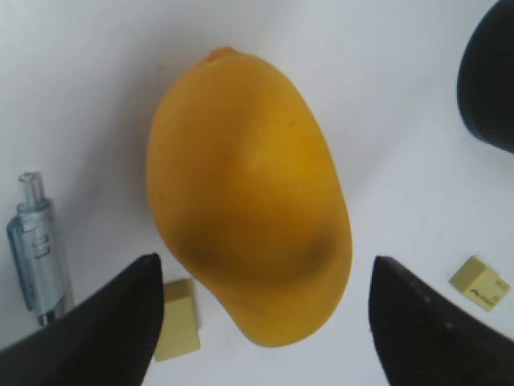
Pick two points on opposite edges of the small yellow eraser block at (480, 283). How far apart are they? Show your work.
Physical span ≈ 2.1 cm
Edges: (468, 298), (492, 270)
Span in pixels = √((492 - 468)² + (298 - 270)²) = 37 px
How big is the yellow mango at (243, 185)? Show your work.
Physical span ≈ 10.1 cm
Edges: (175, 83), (330, 315)
Span in pixels = √((330 - 175)² + (315 - 83)²) = 279 px
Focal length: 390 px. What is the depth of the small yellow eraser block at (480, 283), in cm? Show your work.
Distance = focal length · physical span / span in pixels = 390 · 2.1 / 37 = 22.1 cm
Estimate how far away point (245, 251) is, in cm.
11.7
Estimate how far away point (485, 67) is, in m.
0.168
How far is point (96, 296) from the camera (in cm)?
9.2
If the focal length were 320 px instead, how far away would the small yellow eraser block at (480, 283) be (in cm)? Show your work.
Distance = focal length · physical span / span in pixels = 320 · 2.1 / 37 = 18.2 cm
